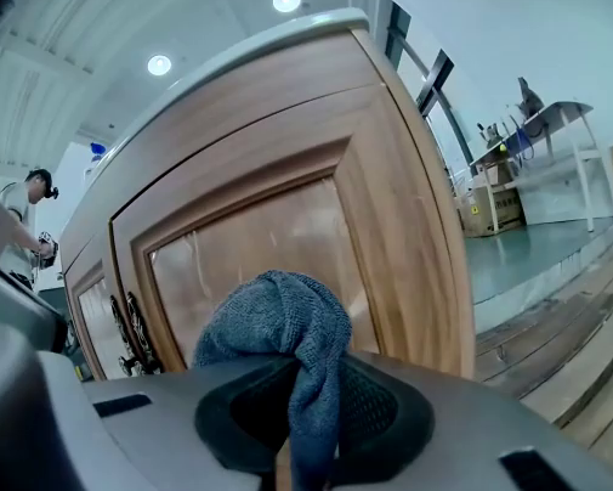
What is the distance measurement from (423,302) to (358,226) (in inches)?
2.26

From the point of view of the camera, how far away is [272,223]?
0.115 meters

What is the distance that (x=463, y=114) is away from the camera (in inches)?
77.30

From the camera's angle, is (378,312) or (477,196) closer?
(378,312)

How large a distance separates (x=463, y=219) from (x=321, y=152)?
2316 mm

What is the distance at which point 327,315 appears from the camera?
0.088 meters

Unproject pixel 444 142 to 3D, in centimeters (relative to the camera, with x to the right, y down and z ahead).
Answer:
(255.2, -200.5, 268.5)

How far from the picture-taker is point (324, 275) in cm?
10.8

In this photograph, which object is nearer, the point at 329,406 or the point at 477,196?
the point at 329,406

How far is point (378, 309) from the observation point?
9.8 centimetres

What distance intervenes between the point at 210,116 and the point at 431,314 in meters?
0.205

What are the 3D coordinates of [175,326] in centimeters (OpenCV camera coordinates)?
(-11.6, 6.8, 13.5)

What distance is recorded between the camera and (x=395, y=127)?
0.300ft

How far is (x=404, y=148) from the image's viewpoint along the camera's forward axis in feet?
0.296

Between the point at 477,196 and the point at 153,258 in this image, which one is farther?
the point at 477,196

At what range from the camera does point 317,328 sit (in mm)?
84

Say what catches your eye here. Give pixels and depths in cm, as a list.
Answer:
- cabinet door (255, 247): 11.7 cm
